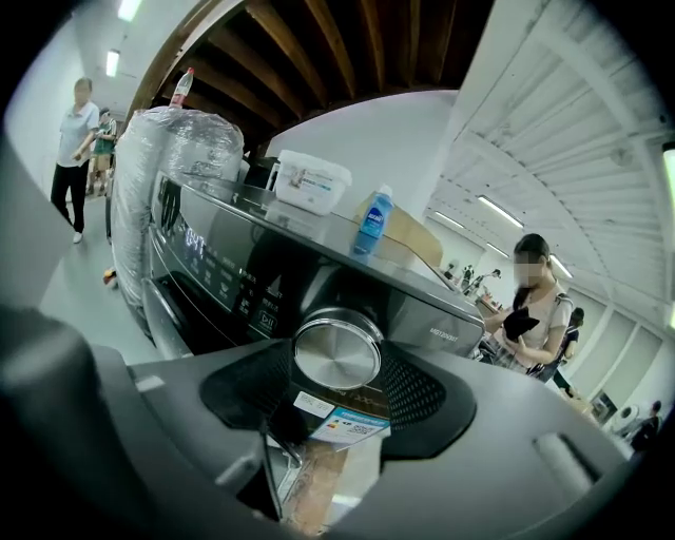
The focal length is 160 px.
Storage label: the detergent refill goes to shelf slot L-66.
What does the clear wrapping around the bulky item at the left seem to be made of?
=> Clear plastic film
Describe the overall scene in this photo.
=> A fisheye view shows a dark appliance with a round silver dial in a bright indoor space, with a few containers resting on top of it. Several people are standing or walking in the background under ceiling lights. Parts of a dark gripper fill the lower part of the view.
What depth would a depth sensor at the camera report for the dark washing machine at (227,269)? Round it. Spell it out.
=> Twelve centimetres
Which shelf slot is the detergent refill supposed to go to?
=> The detergent refill goes to shelf slot L-66.
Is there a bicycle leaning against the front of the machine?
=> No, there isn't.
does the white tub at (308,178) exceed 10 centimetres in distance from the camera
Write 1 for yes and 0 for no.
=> 1
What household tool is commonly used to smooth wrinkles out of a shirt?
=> An iron
